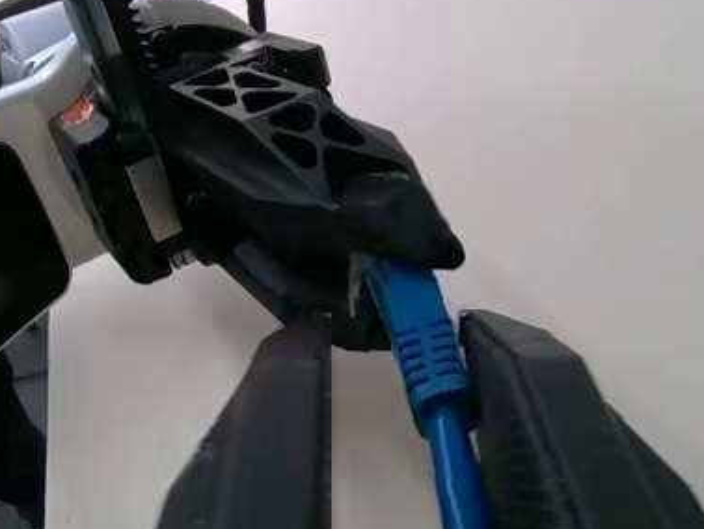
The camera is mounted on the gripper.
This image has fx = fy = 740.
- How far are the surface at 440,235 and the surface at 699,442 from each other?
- 5.1 inches
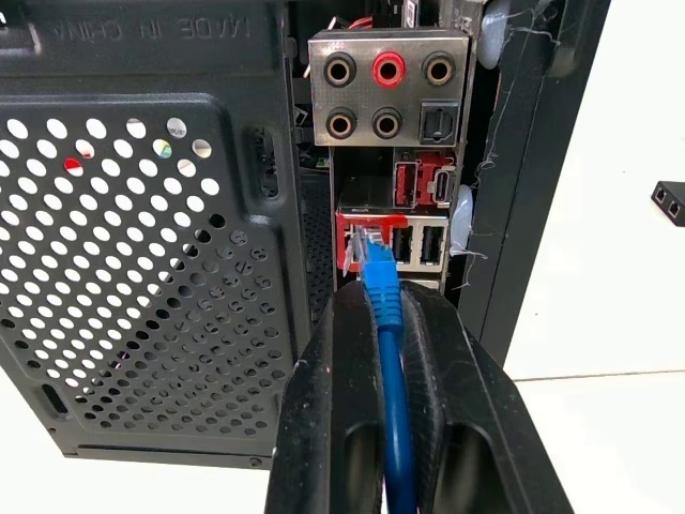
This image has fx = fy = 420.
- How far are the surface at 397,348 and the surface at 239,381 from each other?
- 4.0 inches
